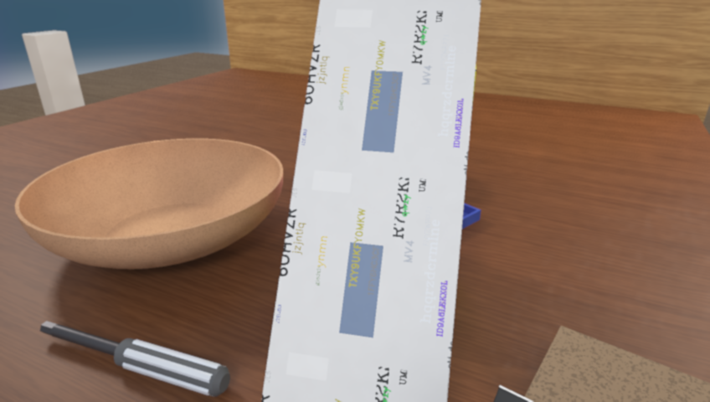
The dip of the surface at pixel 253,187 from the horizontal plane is 40°.
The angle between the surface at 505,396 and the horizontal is 41°.
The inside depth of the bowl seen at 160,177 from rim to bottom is 5 cm.
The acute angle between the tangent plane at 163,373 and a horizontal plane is 67°.
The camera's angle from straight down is 64°.
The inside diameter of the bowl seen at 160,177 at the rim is 21 cm.
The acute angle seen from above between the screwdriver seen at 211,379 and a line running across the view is 20°.
